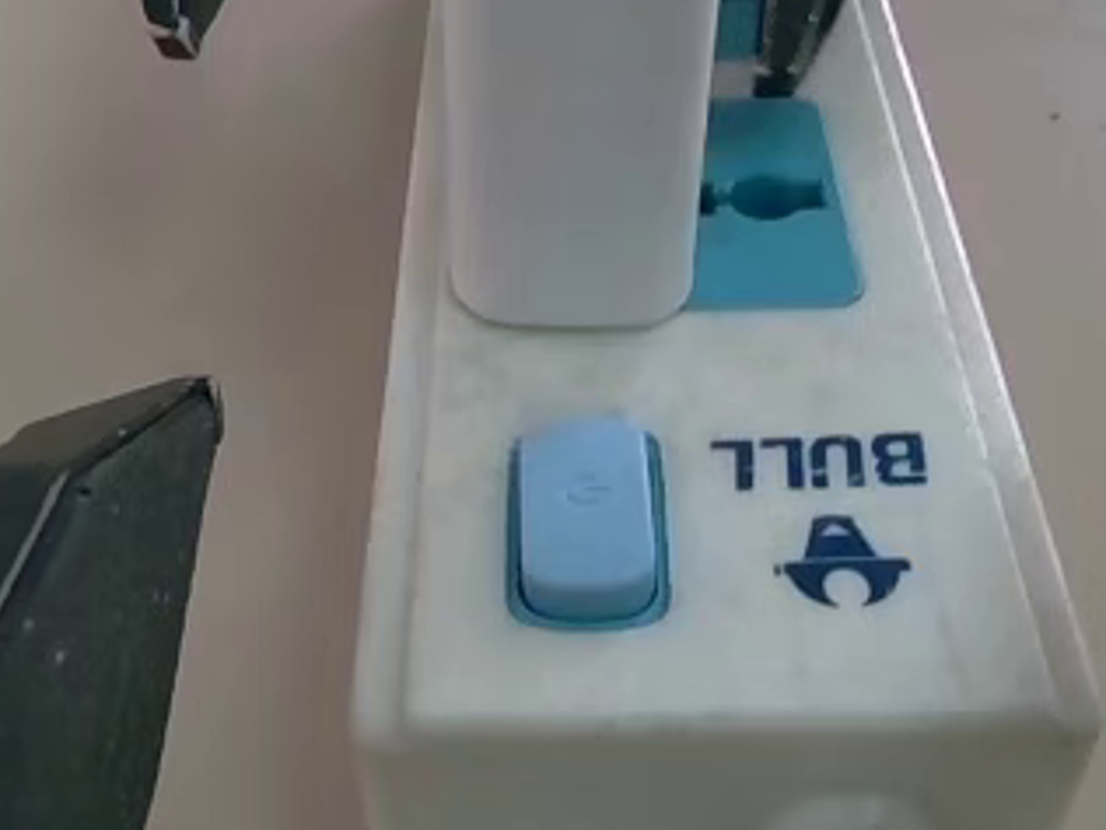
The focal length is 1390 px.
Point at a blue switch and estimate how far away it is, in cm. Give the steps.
Pixel: (582, 523)
Edges: (509, 523), (666, 523)
Size in the image = 666 - 509 = 157 px
Actual size ≈ 1.3 cm
Distance from the camera = focal length · actual size / size in the image = 1390 · 1.3 / 157 = 11.5 cm
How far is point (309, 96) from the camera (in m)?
0.209
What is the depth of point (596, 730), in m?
0.103
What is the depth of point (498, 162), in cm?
11.8
